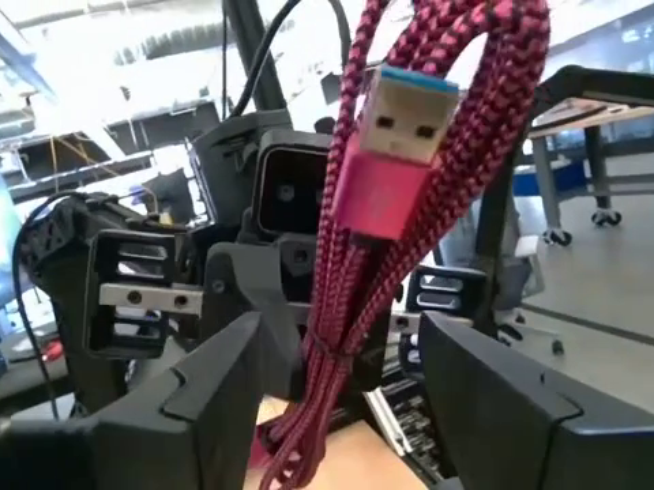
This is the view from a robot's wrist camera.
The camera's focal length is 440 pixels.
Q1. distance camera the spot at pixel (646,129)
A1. Approximately 3.88 m.

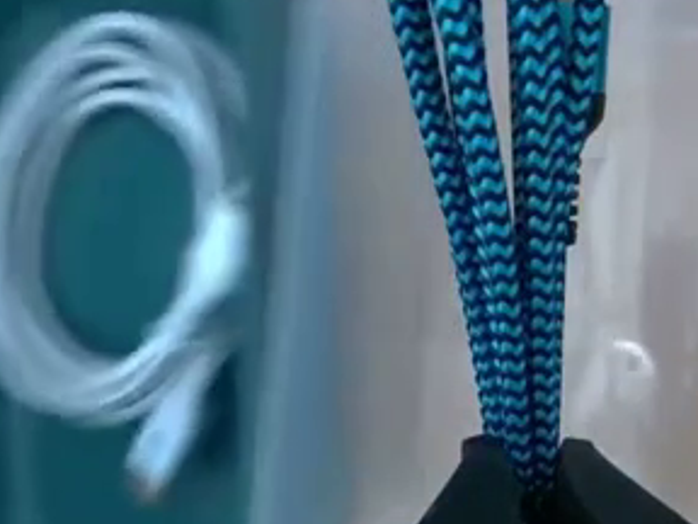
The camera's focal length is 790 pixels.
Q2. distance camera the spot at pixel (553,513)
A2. Approximately 0.09 m.

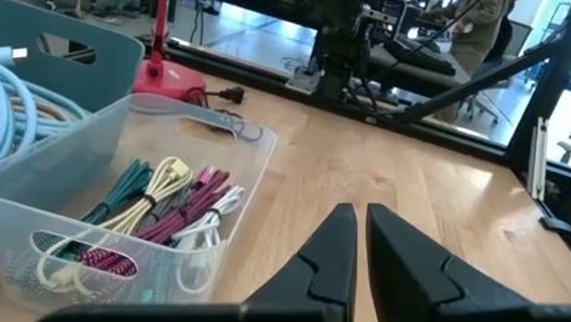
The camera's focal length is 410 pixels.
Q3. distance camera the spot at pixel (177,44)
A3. Approximately 0.82 m.

